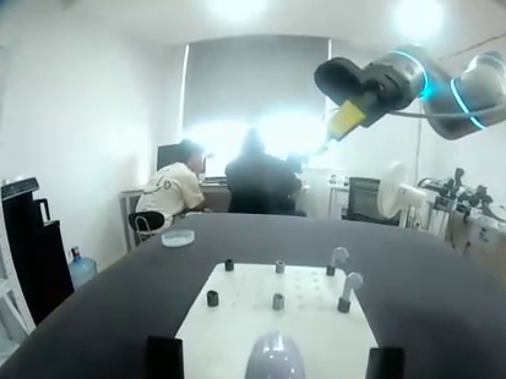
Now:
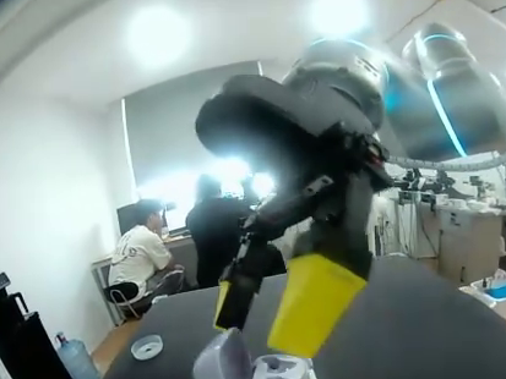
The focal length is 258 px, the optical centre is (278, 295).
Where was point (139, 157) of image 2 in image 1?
[190, 102]
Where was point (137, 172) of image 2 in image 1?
[186, 117]
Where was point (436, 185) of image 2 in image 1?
[474, 198]
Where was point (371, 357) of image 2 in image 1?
[401, 281]
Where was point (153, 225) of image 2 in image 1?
[193, 166]
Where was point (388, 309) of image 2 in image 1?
[417, 259]
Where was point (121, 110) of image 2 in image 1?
[184, 56]
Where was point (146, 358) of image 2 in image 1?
[174, 246]
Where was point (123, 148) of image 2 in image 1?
[177, 90]
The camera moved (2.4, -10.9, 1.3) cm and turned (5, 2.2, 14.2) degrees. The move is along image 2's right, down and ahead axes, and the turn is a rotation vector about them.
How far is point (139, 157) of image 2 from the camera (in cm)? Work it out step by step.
Match in image 1: (190, 102)
Lens distortion: too large to triangulate
Depth by eye ≈ 217.9 cm
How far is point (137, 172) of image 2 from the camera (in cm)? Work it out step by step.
Match in image 1: (186, 117)
Lens distortion: too large to triangulate
Depth by eye ≈ 225.1 cm
